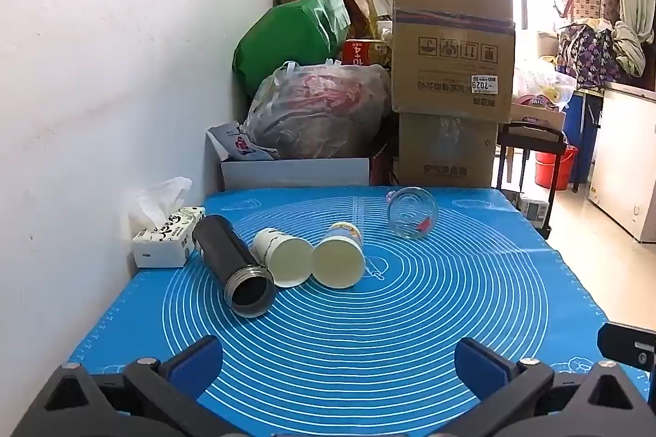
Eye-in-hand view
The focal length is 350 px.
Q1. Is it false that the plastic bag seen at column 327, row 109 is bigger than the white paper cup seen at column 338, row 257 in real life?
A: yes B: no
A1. B: no

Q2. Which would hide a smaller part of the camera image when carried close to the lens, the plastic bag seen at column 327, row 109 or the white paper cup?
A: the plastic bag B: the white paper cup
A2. B: the white paper cup

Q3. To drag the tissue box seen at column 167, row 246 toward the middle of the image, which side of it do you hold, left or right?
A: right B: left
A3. A: right

